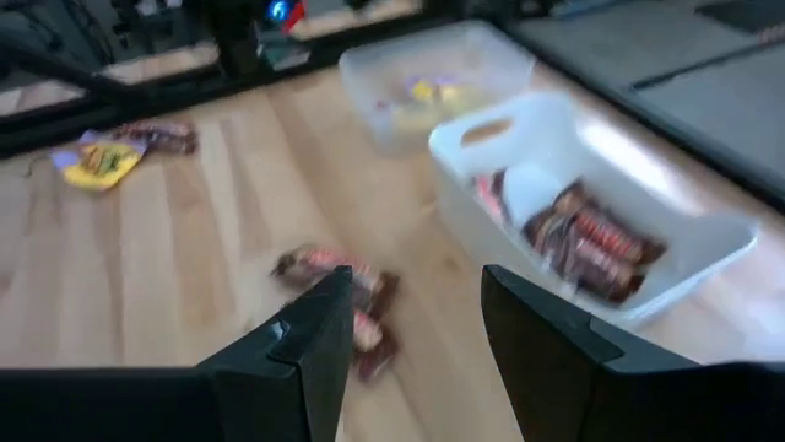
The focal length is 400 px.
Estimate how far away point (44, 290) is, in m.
0.339
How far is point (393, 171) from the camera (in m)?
0.416
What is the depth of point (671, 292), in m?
0.215
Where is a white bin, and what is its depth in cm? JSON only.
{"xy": [541, 146], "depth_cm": 38.2}
